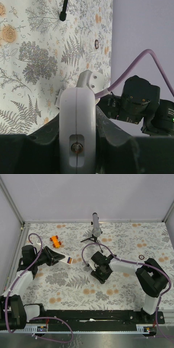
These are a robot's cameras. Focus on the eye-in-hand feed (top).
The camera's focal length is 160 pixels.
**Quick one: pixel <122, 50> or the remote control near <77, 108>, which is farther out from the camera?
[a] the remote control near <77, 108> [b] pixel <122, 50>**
b

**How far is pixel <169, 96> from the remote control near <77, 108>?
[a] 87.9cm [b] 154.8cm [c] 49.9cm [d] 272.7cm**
a

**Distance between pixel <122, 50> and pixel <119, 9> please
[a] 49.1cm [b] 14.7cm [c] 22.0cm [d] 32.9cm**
c

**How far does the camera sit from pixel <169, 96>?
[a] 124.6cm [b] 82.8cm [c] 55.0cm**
b

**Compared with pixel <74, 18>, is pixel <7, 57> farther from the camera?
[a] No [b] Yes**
a

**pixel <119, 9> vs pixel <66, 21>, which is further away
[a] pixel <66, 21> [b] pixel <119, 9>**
b

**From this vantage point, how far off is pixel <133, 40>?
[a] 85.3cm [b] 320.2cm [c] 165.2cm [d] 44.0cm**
a

